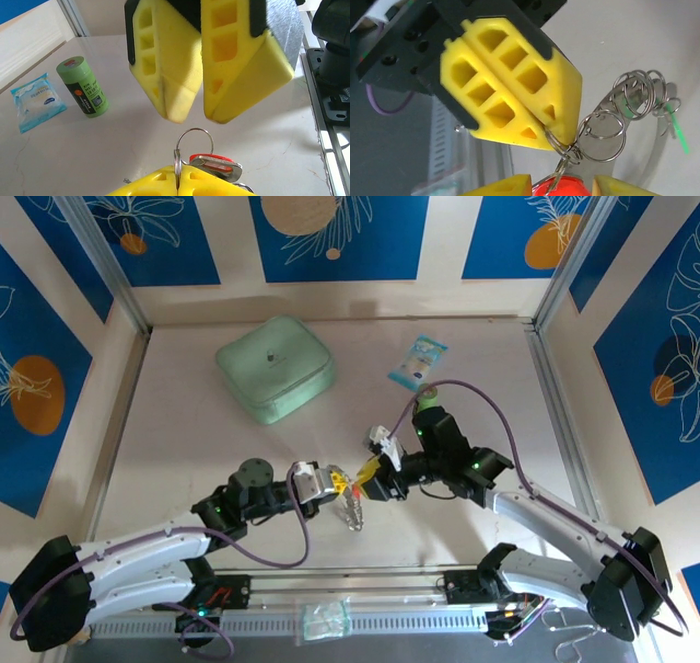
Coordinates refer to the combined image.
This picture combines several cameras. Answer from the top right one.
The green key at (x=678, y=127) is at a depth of 0.266 m.
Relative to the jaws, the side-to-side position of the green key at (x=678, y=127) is 0.119 m to the right.
